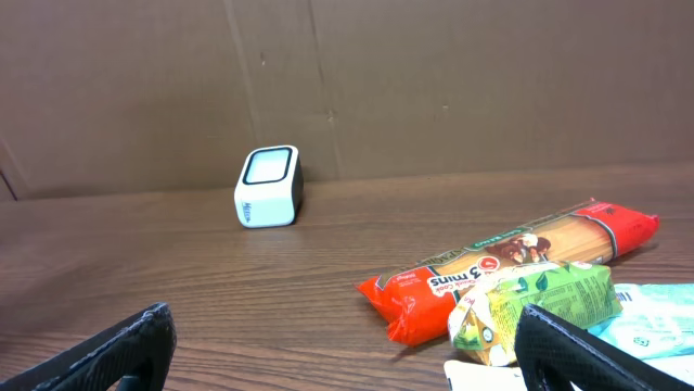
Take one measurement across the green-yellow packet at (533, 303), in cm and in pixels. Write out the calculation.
Physical size ≈ 14.1 cm
Edges: (451, 341), (609, 269)
Size in pixels = √((609 - 451)² + (341 - 269)²) = 174 px
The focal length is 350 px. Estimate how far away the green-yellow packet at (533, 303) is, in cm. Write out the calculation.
Depth = focal length × physical size / size in pixels = 350 × 14.1 / 174 = 28.4 cm
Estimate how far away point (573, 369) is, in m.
0.07
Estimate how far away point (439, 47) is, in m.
0.54
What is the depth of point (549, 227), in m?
0.37
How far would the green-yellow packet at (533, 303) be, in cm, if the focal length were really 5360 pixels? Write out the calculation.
Depth = focal length × physical size / size in pixels = 5360 × 14.1 / 174 = 434.3 cm
